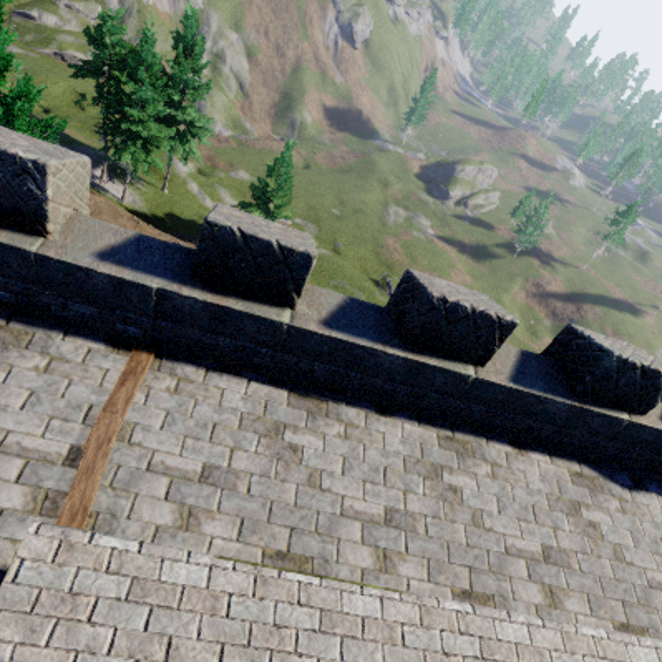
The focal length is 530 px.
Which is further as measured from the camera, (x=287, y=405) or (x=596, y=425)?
(x=596, y=425)

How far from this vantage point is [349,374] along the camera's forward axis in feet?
24.1

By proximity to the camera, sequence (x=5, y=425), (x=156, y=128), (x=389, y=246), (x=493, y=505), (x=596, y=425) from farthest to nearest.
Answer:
(x=389, y=246), (x=156, y=128), (x=596, y=425), (x=493, y=505), (x=5, y=425)

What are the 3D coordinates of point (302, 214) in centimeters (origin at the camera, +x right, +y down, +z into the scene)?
(-321, -1370, 6424)

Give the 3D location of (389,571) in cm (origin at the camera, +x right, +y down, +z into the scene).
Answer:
(68, 277, 595)

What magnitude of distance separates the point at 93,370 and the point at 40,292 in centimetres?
112

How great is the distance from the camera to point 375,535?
6209 millimetres

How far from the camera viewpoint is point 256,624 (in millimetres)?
4147

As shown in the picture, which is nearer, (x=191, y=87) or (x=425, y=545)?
(x=425, y=545)

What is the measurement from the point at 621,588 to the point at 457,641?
12.0 feet

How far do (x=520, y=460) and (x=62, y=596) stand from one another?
632 cm

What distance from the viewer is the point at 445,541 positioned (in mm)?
6462

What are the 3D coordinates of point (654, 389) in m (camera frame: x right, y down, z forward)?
(4.78, 0.87, 7.59)

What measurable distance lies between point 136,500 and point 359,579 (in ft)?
8.36

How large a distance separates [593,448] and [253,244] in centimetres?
626

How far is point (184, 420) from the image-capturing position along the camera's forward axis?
6.47 meters

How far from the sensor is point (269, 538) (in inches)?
227

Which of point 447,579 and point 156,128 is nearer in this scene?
point 447,579

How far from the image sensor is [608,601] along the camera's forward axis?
21.7 feet

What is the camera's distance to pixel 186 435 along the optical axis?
20.8 ft

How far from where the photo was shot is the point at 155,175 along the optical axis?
52489 millimetres

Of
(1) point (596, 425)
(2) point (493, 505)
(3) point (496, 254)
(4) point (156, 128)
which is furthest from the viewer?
(3) point (496, 254)

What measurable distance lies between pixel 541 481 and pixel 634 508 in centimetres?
173
